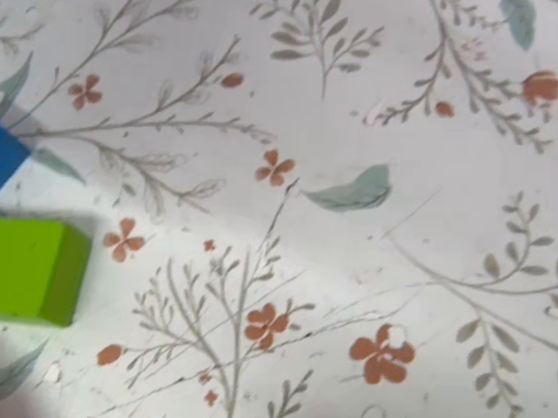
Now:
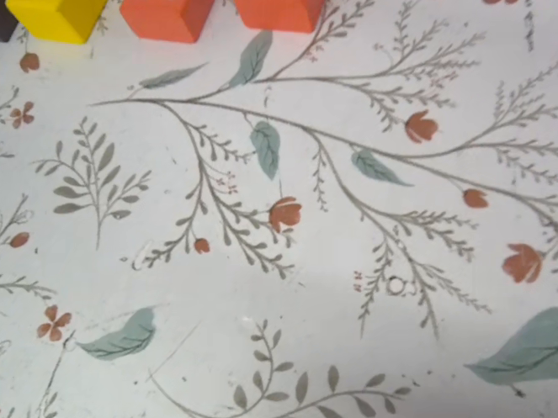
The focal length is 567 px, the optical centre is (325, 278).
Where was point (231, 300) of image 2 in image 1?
[480, 168]
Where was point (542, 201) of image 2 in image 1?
out of view
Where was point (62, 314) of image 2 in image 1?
[284, 160]
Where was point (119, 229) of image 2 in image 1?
[348, 82]
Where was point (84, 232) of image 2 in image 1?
[307, 81]
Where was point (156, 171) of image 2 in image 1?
[389, 28]
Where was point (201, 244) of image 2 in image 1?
[443, 108]
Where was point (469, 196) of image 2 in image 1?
out of view
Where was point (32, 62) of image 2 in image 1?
out of view
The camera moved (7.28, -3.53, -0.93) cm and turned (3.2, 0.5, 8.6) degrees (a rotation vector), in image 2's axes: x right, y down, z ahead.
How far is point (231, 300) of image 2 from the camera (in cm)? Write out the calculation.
In image 1: (480, 168)
Lens distortion: small, but non-square pixels can throw off triangulation
Estimated depth ≈ 18.6 cm
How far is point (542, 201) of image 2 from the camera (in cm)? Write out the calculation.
In image 1: out of view, so can't triangulate
Estimated depth ≈ 17.4 cm
